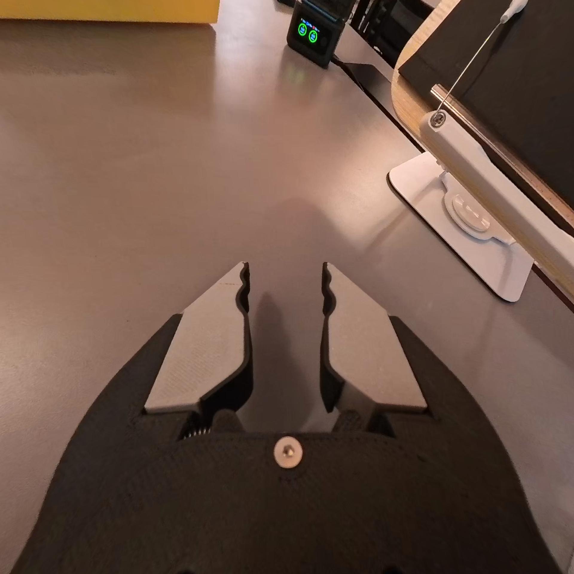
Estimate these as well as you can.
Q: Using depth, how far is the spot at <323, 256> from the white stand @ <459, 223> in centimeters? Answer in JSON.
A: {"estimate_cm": 21.9}
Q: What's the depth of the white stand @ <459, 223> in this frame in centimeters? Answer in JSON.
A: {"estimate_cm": 31.3}
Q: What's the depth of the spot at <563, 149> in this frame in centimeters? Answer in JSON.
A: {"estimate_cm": 19.0}
